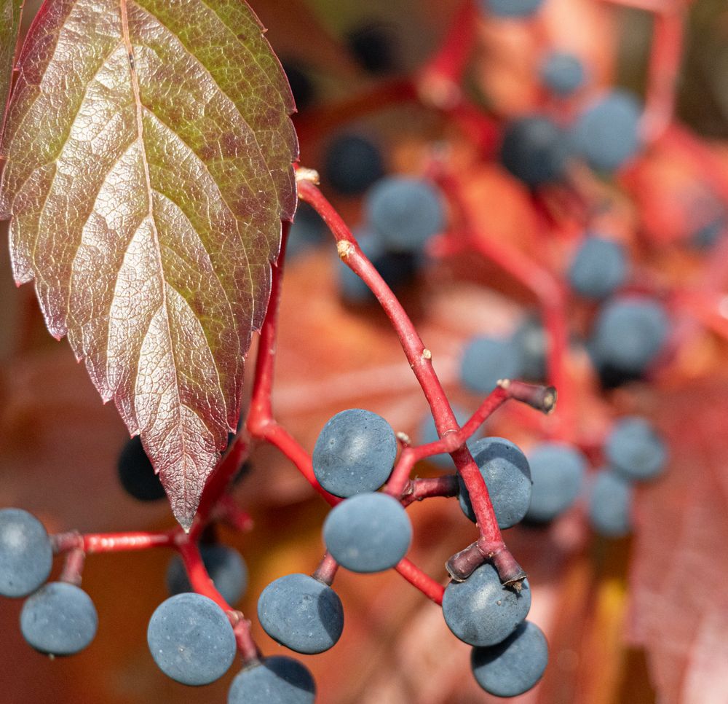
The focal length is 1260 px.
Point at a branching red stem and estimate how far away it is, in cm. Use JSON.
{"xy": [412, 353], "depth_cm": 9.3}
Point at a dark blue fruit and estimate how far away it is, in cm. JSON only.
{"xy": [500, 480], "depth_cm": 9.4}
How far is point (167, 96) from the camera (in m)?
0.097
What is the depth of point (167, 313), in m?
0.096
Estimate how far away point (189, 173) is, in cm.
9.7
